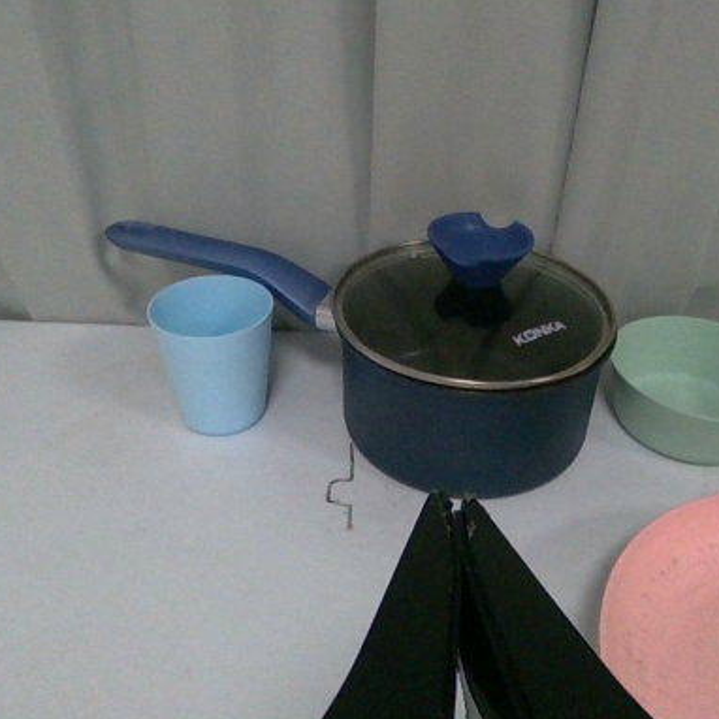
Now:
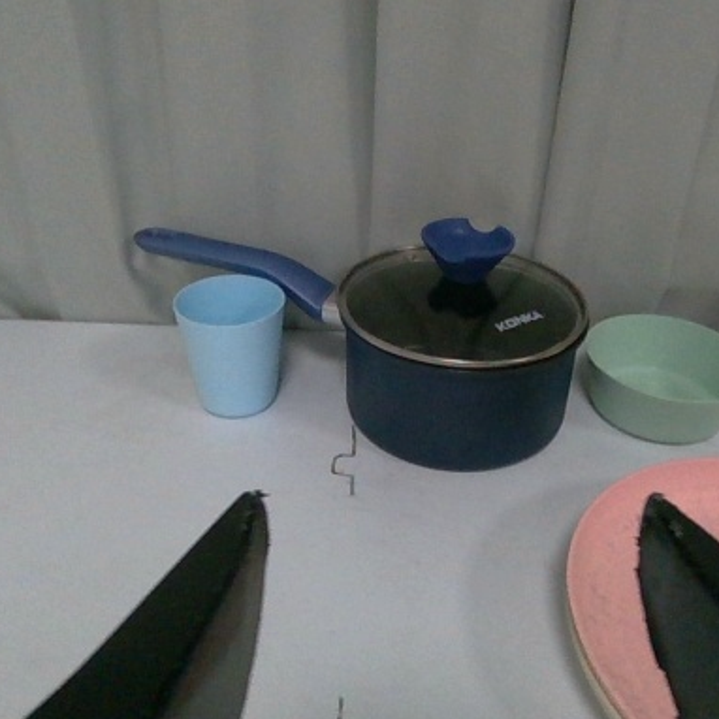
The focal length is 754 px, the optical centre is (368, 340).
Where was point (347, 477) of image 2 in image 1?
[344, 506]
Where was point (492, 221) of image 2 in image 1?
[506, 213]
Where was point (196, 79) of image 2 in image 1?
[170, 54]
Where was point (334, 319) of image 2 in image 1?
[329, 326]
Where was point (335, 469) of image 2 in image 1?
[331, 497]
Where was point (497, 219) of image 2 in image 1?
[512, 211]
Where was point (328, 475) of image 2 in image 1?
[323, 504]
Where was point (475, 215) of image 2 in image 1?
[487, 206]
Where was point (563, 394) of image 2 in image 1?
[586, 412]
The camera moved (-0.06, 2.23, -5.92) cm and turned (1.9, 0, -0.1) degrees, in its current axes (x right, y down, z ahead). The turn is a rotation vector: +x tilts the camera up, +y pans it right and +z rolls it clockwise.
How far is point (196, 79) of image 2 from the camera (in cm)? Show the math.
Match in image 1: (170, 54)
Lens distortion: small
Corrected for the turn = (170, 54) rotated by (-1.9, 0, 0.1) degrees = (173, 82)
Disparity in x = 173 - 196 = -23 px
Pixels from centre = 173 - 368 = -195 px
Depth = (focal length * move right - pixels from centre * move ahead) / disparity = (754 * (-0.06) - (-195) * (-5.92)) / (-23) = (-45.24 - 1154.4) / (-23) = -1199.64 / (-23) = 52.2 cm
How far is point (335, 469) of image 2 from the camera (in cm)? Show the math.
Match in image 1: (331, 497)
Lens distortion: small
Corrected for the turn = (331, 497) rotated by (-1.9, 0, 0.1) degrees = (330, 523)
Disparity in y = 523 - 469 = 54 px
Pixels from centre = 523 - 340 = 183 px
Depth = (focal length * move down - pixels from centre * move ahead) / disparity = (754 * 2.23 - 183 * (-5.92)) / 54 = (1681.42 - (-1083.36)) / 54 = 2764.78 / 54 = 51.2 cm
